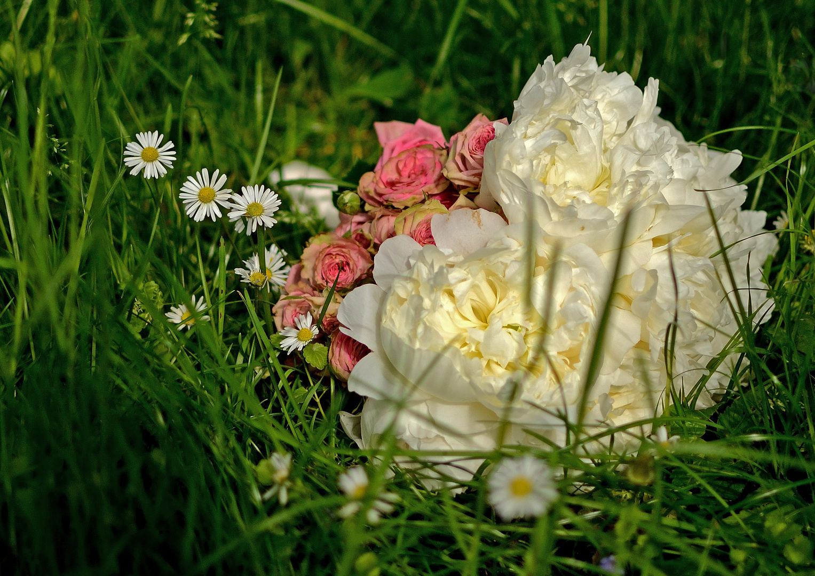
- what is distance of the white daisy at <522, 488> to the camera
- Maybe 30.1 centimeters.
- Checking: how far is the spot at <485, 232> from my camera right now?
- Approximately 37.9 centimeters.
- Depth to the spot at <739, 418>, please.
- Close to 39.6 centimeters.
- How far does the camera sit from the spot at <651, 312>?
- Roughly 37.0 centimeters from the viewpoint.
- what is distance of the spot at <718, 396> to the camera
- Close to 41.9 centimeters.
